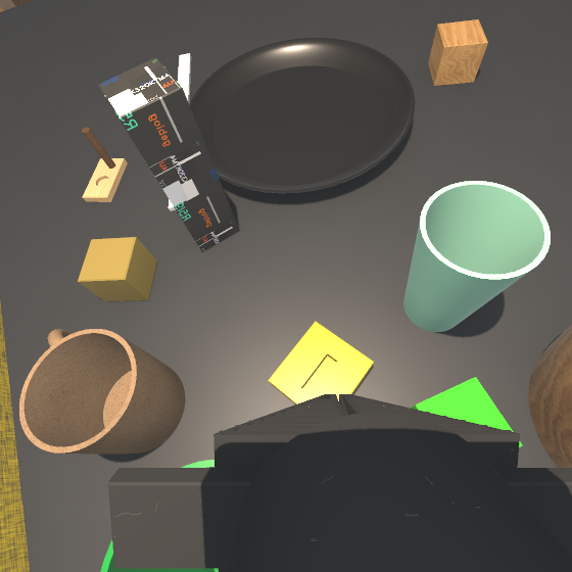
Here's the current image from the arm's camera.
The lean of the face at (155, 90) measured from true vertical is 90 degrees.
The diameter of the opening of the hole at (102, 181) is 0.016 meters.
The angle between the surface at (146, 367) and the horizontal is 90 degrees.
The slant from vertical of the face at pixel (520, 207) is 6 degrees.
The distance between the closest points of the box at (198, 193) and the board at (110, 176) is 0.101 meters.
